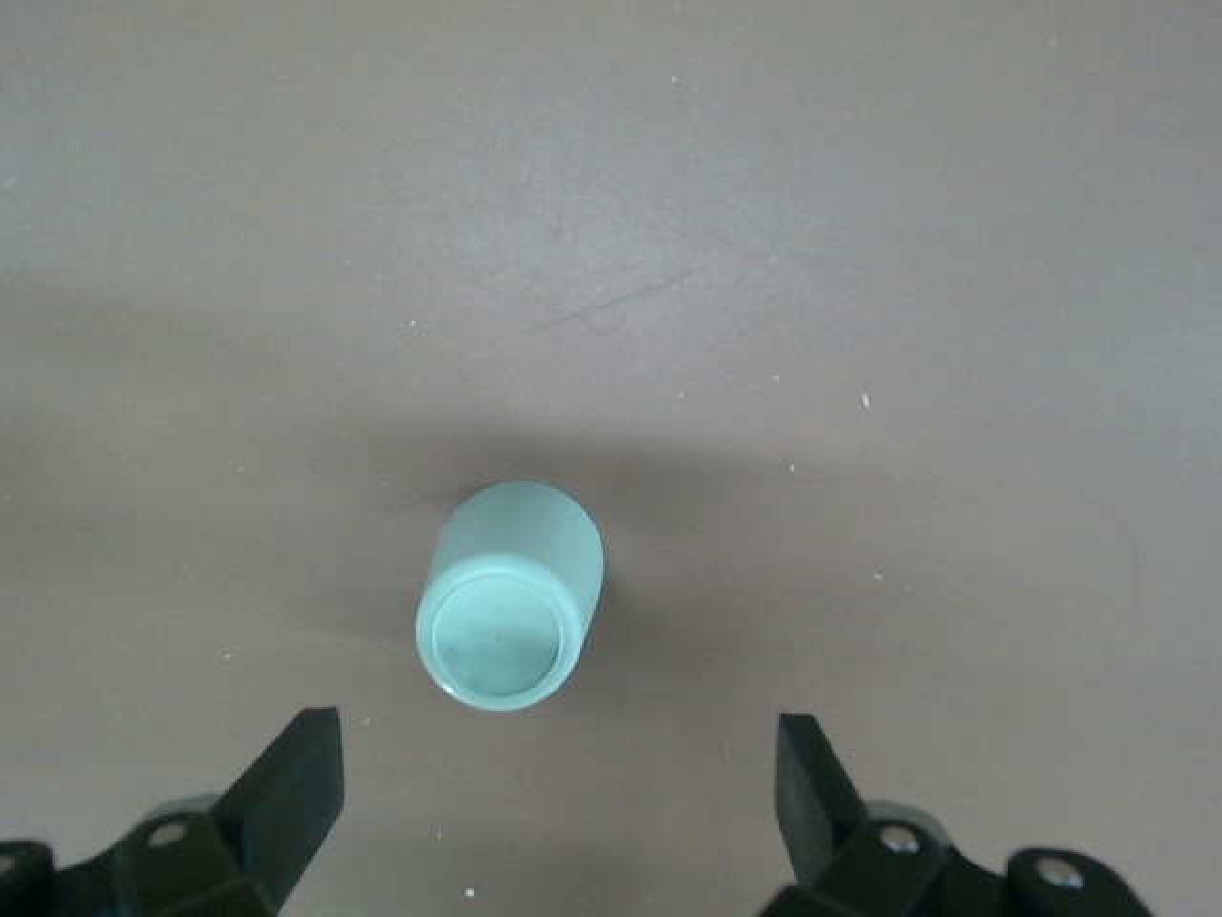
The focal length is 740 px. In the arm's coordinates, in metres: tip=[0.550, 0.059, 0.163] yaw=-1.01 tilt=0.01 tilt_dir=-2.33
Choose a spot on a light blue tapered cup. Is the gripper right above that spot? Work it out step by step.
Light blue tapered cup: at (516, 574)
Spot straight below the gripper: (580, 603)
Gap right in the image ≈ -0.021 m
Gap up in the image ≈ 0.012 m
Image right, in the arm's axes = (cos(yaw), sin(yaw)) = (cos(-1.01), sin(-1.01)) = (0.532, -0.847)
Image up, in the arm's axes = (-sin(yaw), cos(yaw)) = (0.847, 0.532)
Move = gap right * image right + gap up * image up = -0.021 * (0.532, -0.847) + 0.012 * (0.847, 0.532) = (-0.001, 0.024) m
New position = tip + move = (0.550, 0.059) + (-0.001, 0.024) = (0.549, 0.083) m
Length of the move = sqrt((-0.001)^2 + 0.024^2) = 0.024 m
Lined up (within 0.02 m)? 0.024 >= 0.02, so no
